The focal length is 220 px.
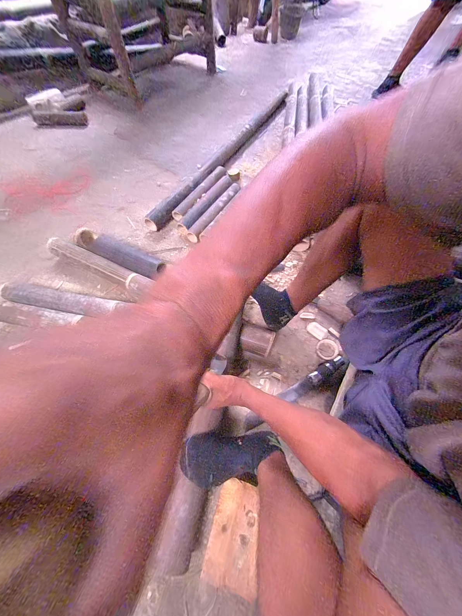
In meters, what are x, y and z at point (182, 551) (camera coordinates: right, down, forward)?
(-0.097, 0.489, 0.453)

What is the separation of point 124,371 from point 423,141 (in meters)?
0.763

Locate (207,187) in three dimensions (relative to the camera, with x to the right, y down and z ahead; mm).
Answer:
(-105, -536, 987)

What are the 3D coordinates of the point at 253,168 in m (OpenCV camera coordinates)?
(0.121, -0.734, 1.166)

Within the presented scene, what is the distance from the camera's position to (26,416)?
605 millimetres

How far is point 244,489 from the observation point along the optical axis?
480 millimetres

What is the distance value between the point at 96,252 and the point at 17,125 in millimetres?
1126

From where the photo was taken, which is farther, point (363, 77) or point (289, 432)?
point (363, 77)

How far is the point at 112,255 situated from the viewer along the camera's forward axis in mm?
797

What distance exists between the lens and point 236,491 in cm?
47.7

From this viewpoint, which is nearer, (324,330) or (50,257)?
(324,330)

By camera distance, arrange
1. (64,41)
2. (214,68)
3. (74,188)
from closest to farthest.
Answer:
(74,188) → (64,41) → (214,68)

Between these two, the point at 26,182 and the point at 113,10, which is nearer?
the point at 26,182

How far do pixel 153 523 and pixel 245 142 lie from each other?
5.084 feet

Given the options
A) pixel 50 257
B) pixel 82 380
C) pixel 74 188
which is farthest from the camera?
pixel 74 188

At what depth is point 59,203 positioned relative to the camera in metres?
0.995

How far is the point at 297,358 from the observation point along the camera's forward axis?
66.9cm

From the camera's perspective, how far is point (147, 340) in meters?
0.724

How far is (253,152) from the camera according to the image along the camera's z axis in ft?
4.001

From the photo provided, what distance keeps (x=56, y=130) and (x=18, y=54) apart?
0.466 m

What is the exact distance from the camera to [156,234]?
909 mm

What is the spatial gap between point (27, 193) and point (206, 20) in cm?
163.3

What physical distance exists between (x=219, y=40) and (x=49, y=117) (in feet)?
5.409
